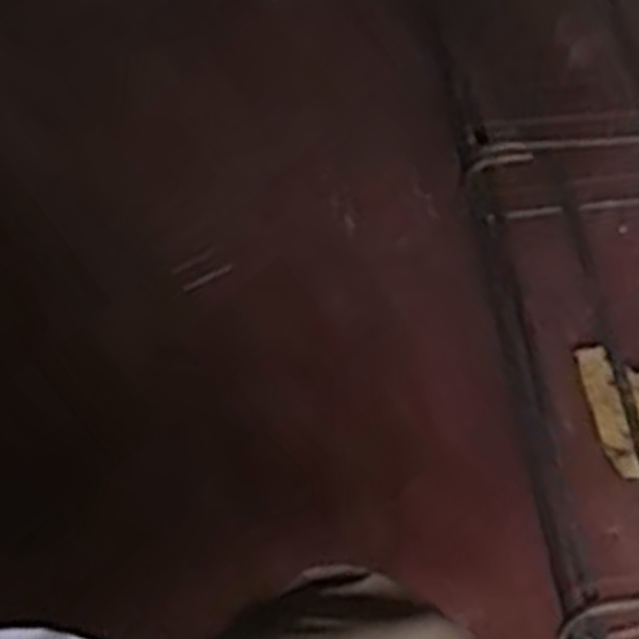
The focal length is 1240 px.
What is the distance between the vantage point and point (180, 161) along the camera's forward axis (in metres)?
0.988

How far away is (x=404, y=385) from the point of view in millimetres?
955

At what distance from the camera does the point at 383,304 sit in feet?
3.233

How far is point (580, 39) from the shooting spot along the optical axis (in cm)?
106.9

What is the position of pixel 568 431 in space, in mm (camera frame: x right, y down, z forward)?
(185, 83, 912)

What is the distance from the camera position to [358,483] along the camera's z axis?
92.8 cm

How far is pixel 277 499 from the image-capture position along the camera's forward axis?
937 mm

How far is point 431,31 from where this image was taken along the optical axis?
3.299 feet

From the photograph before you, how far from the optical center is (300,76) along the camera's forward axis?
3.279 ft

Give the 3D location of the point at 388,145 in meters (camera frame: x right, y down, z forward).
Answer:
(0.057, -0.141, 1.006)

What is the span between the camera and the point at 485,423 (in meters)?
0.925

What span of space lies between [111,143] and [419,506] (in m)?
0.365

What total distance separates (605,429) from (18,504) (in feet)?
1.453

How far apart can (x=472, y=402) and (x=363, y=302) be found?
121 mm

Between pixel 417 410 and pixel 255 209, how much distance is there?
20.8 centimetres

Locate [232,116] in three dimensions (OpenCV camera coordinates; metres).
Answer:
(-0.069, -0.161, 0.994)

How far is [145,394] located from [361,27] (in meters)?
0.339
